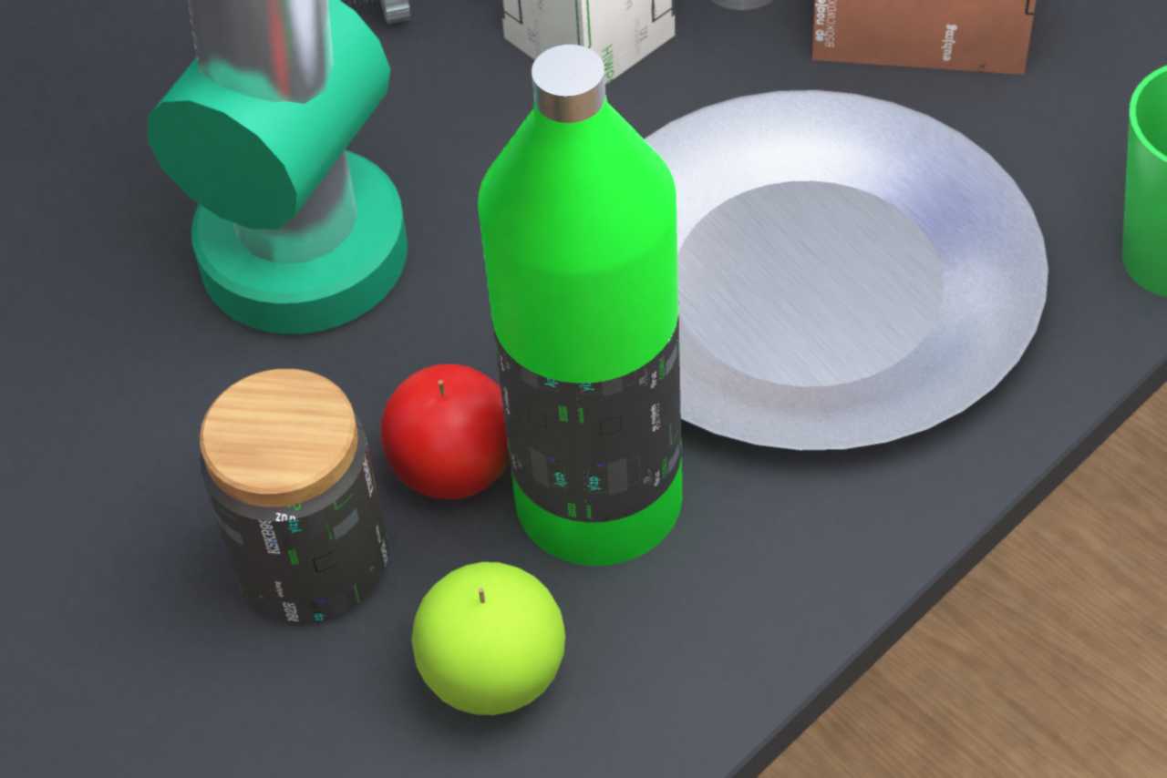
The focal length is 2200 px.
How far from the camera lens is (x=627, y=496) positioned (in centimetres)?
108.7

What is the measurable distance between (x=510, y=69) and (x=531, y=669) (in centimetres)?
45.4

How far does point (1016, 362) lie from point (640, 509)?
0.226m

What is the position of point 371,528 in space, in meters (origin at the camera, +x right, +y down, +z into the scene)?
(-0.105, 0.069, 1.093)

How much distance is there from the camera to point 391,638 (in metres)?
1.111

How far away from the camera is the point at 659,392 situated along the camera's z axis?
3.413 feet

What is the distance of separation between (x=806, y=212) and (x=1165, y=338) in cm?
21.3

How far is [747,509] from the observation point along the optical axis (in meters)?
1.148

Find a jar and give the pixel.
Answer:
(294, 494)

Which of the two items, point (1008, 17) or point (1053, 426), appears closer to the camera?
point (1053, 426)

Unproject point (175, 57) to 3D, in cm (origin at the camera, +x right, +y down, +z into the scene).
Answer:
(-25.5, -20.7, 137.3)

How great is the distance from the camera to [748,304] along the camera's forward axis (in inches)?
48.29

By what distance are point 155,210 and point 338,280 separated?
15.2 centimetres

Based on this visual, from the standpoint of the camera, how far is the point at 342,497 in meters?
1.049

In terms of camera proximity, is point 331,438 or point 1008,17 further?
point 1008,17

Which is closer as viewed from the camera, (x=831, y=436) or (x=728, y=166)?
(x=831, y=436)

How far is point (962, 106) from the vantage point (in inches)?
51.84

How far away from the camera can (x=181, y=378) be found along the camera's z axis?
47.98 inches
